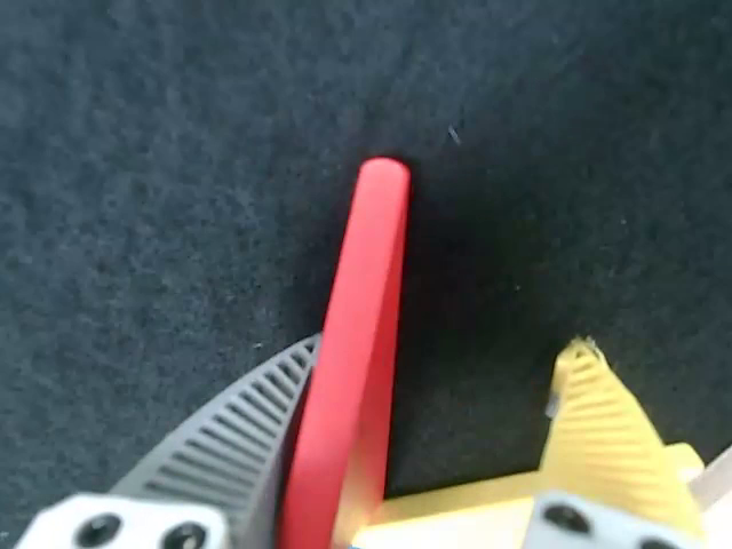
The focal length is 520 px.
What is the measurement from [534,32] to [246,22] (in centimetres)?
3.7

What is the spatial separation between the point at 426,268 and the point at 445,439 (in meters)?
0.045

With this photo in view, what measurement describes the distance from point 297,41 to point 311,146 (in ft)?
0.047

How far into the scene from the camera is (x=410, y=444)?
0.373 feet

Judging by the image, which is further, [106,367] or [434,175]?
[106,367]

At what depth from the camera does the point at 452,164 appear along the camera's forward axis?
78mm

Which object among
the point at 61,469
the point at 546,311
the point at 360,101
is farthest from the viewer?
the point at 61,469

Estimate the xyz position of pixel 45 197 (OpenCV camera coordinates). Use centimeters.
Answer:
(-4.8, -1.1, 8.1)

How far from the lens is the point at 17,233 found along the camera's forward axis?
0.085 m

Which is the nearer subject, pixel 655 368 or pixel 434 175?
pixel 434 175

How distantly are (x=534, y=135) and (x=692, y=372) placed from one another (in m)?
0.062

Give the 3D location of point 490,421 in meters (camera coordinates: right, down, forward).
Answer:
(0.029, 0.032, 0.109)

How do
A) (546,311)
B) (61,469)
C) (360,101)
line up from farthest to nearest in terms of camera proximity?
(61,469) → (546,311) → (360,101)

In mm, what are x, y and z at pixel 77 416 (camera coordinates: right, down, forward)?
(-57, 31, 108)

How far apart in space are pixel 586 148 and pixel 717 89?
0.72 inches

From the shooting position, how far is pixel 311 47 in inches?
2.73

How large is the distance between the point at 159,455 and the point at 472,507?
3.05 inches

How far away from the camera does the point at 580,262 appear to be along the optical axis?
0.287ft

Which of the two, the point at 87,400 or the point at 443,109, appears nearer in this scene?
the point at 443,109

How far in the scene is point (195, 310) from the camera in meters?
0.093

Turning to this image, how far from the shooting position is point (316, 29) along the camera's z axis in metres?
0.068

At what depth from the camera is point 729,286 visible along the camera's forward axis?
0.090m

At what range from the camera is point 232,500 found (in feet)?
0.261
